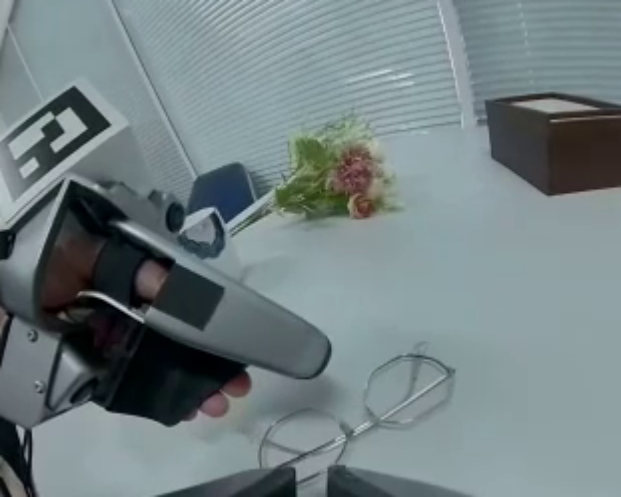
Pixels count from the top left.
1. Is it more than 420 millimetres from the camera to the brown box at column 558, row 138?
Nope
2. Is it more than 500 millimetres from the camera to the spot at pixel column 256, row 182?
Yep
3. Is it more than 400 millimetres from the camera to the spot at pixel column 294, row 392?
Nope
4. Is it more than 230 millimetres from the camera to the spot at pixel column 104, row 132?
Nope
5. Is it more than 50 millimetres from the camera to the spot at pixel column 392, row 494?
Yep
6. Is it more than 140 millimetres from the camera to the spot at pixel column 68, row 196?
Nope
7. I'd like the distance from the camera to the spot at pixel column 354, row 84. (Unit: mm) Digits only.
839
